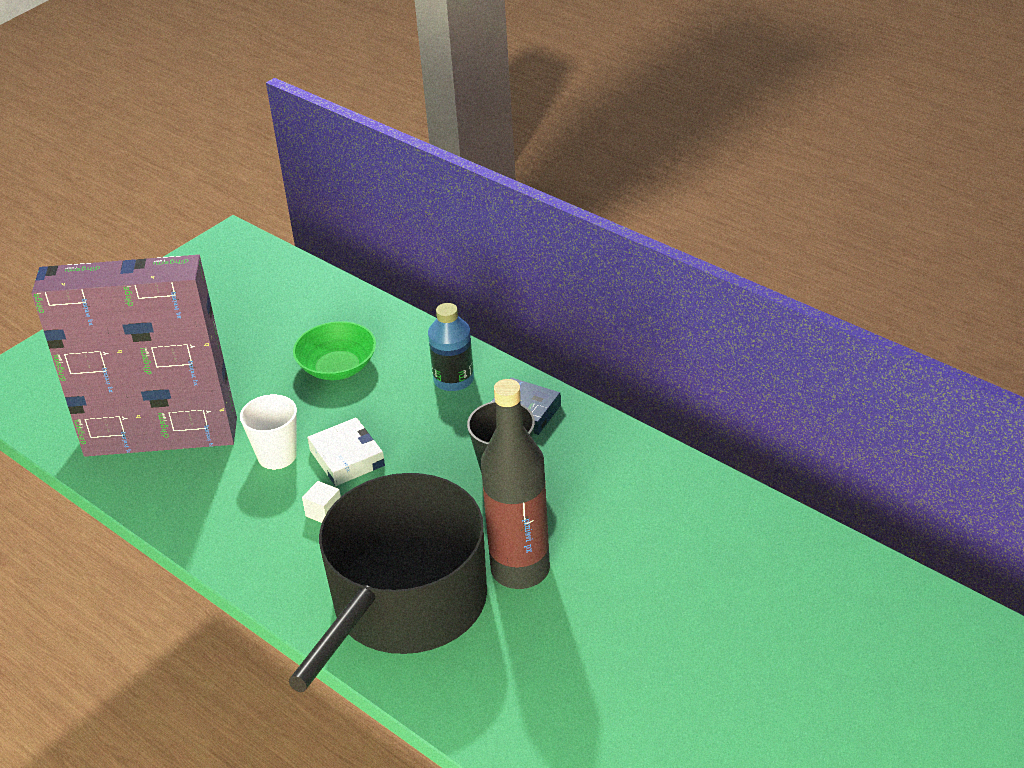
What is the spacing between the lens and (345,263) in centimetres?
269.3

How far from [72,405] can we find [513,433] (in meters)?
0.681

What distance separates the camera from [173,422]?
2.125 m

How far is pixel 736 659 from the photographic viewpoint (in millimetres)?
1818

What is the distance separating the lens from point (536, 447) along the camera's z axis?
5.967 ft

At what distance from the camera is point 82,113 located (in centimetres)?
429.6

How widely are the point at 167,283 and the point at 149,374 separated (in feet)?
0.516

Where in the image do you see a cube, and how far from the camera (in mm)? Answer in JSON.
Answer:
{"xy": [319, 500], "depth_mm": 2013}

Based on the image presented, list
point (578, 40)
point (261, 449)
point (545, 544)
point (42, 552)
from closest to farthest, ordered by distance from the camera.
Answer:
point (545, 544)
point (261, 449)
point (42, 552)
point (578, 40)

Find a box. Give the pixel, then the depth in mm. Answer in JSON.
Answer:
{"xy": [137, 354], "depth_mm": 2045}

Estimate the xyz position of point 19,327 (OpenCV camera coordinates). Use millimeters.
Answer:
(-1143, -131, 3548)

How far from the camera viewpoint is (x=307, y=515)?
203.9 cm

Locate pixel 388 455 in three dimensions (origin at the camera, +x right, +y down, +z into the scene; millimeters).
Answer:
(-172, 99, 2125)

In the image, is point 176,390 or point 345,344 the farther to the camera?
point 345,344

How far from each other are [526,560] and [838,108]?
255.0 centimetres

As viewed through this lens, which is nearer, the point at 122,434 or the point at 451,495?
the point at 451,495

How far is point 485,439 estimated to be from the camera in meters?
2.078

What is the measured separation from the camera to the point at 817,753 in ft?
5.612

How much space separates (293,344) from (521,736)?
2.676 feet
